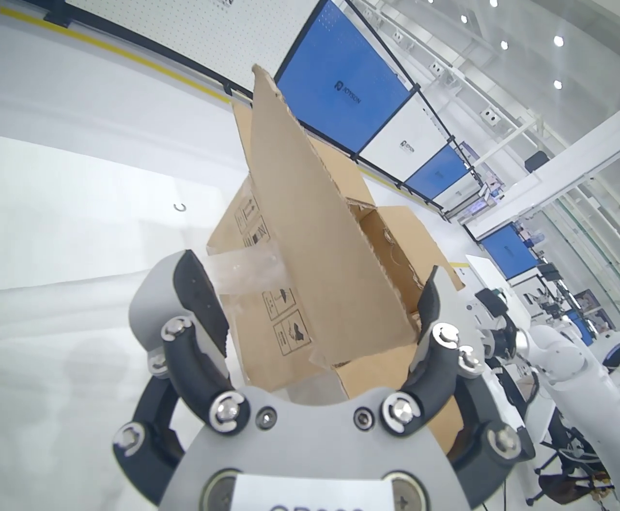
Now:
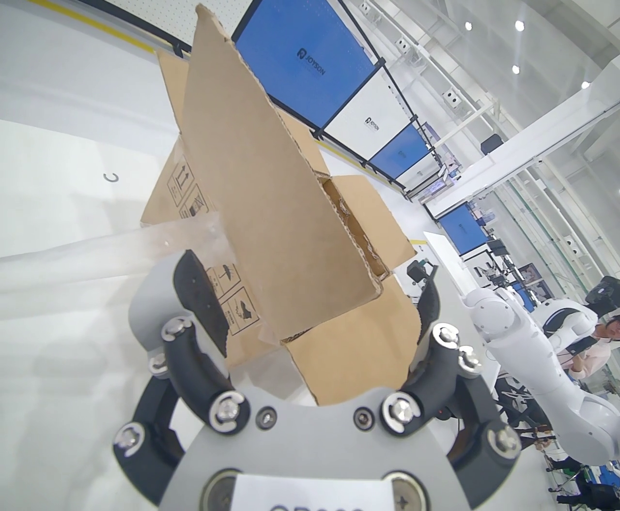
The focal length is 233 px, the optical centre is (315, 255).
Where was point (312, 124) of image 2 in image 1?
[347, 150]
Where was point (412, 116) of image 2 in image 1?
[449, 137]
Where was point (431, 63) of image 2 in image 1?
[467, 83]
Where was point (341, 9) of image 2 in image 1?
[375, 39]
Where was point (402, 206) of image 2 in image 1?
[440, 227]
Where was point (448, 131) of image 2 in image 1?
[488, 150]
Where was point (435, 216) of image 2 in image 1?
[476, 237]
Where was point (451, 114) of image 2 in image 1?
[490, 132]
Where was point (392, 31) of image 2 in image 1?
[425, 56]
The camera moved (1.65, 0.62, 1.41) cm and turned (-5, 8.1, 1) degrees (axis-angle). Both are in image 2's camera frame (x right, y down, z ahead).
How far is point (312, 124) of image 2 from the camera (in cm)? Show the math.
In image 1: (347, 150)
Lens distortion: small
With the camera's turn undone = (347, 150) rotated by (5, -8.1, -1) degrees = (312, 125)
Shift in y = 125 - 124 = 1 px, too small to triangulate
Depth by eye ≈ 287.2 cm
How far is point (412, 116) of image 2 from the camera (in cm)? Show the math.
In image 1: (449, 137)
Lens distortion: small
With the camera's turn undone = (449, 137) rotated by (5, -8.1, -1) degrees = (411, 117)
Shift in x = 411 - 412 = -1 px, too small to triangulate
Depth by eye ≈ 339.3 cm
